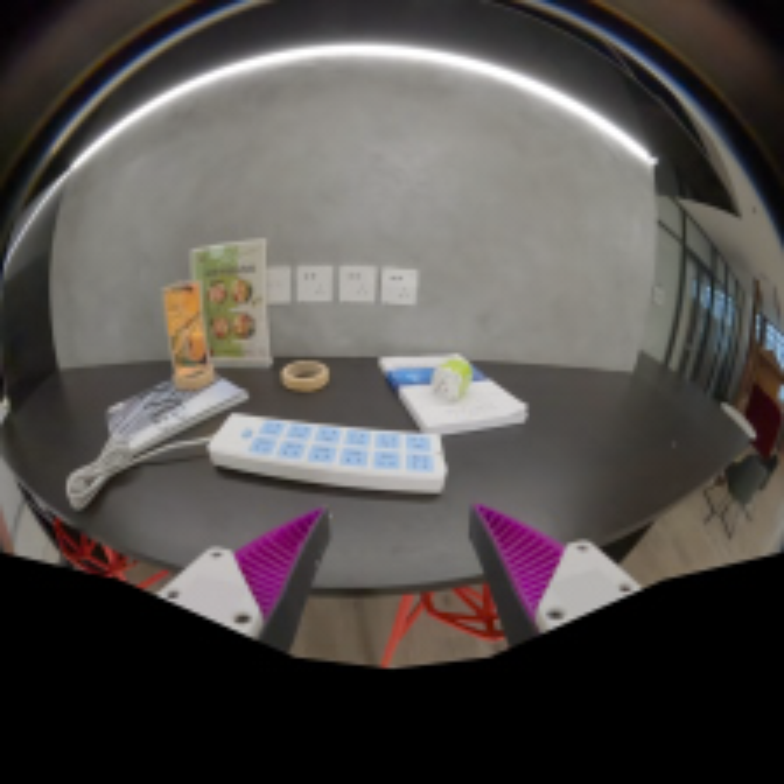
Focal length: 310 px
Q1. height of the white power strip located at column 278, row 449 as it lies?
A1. 3.9 cm.

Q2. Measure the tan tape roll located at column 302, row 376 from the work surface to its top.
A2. 2.8 cm.

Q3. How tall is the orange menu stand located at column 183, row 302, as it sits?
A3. 21.4 cm.

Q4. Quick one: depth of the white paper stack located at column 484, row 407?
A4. 54.6 cm.

